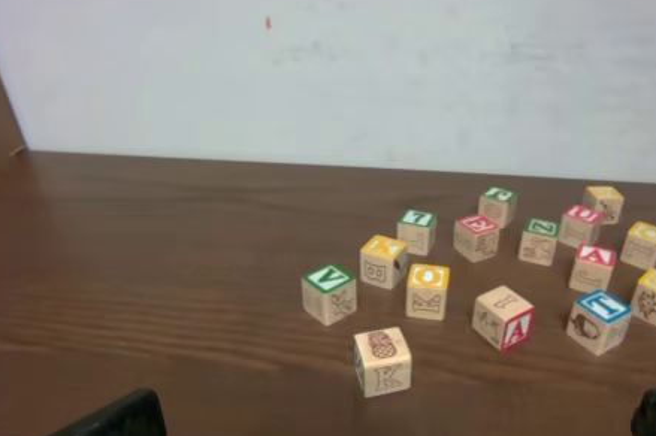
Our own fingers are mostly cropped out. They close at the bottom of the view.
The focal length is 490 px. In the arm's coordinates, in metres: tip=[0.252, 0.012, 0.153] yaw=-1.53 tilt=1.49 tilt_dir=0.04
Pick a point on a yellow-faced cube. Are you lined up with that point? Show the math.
Yellow-faced cube: at (383, 251)
Where the gripper would land if it went straight down: below the image
Error right in the image ≈ -0.004 m
Error up in the image ≈ 0.273 m
Image right, in the arm's axes = (cos(yaw), sin(yaw)) = (cos(-1.53), sin(-1.53)) = (0.041, -0.999)
Image up, in the arm's axes = (-sin(yaw), cos(yaw)) = (0.999, 0.041)
Move = error right · image right + error up · image up = -0.004 · (0.041, -0.999) + 0.273 · (0.999, 0.041) = (0.273, 0.015) m
Goal = tip + move = (0.252, 0.012) + (0.273, 0.015) = (0.525, 0.027) m
Length of the move = √(0.273² + 0.015²) = 0.273 m
Lined up (within 0.02 m)? 0.273 ≥ 0.02, so no
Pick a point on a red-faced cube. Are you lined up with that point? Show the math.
Red-faced cube: at (595, 259)
Where the gripper would land if it went straight down: below the image
Error right in the image ≈ 0.169 m
Error up in the image ≈ 0.270 m
Image right, in the arm's axes = (cos(yaw), sin(yaw)) = (cos(-1.53), sin(-1.53)) = (0.041, -0.999)
Image up, in the arm's axes = (-sin(yaw), cos(yaw)) = (0.999, 0.041)
Move = error right · image right + error up · image up = 0.169 · (0.041, -0.999) + 0.270 · (0.999, 0.041) = (0.277, -0.158) m
Goal = tip + move = (0.252, 0.012) + (0.277, -0.158) = (0.529, -0.146) m
Length of the move = √(0.277² + (-0.158)²) = 0.319 m
Lined up (within 0.02 m)? 0.319 ≥ 0.02, so no
